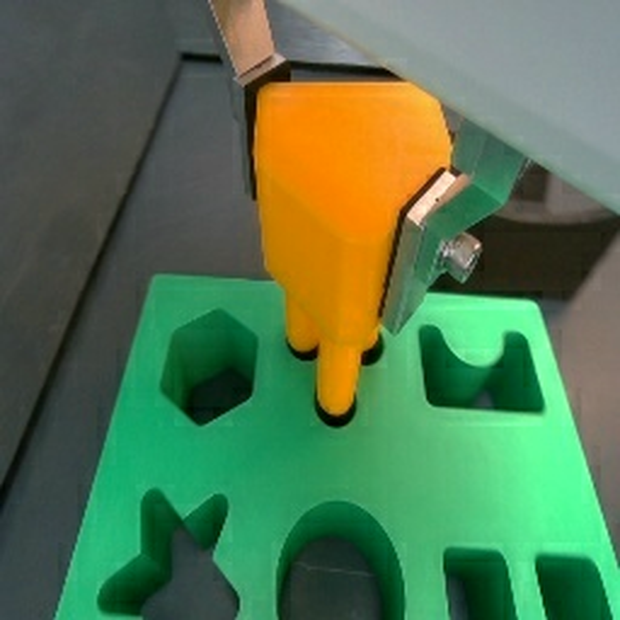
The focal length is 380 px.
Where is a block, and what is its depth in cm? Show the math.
Pixel: (461, 456)
Edges: (105, 448), (580, 448)
Apparent size = 580 − 105 = 475 px
Real size ≈ 22.8 cm
Depth = focal length × real size / apparent size = 380 × 22.8 / 475 = 18.2 cm
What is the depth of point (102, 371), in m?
0.252
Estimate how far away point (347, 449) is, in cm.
18.0
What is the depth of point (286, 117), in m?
0.130
